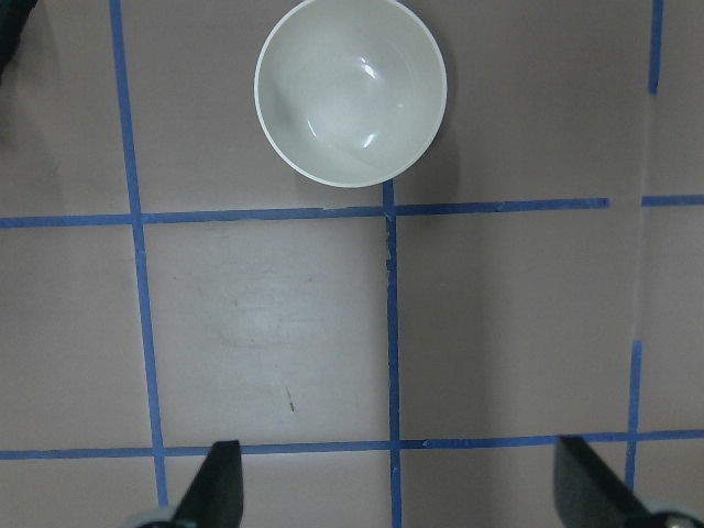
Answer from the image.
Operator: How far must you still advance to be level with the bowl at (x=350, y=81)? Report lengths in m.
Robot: 0.326 meters
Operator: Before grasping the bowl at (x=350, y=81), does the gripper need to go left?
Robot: Yes
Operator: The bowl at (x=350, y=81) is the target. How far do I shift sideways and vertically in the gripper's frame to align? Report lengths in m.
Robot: Left: 0.019 meters / up: 0.189 meters
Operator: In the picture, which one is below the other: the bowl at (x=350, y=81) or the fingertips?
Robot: The fingertips
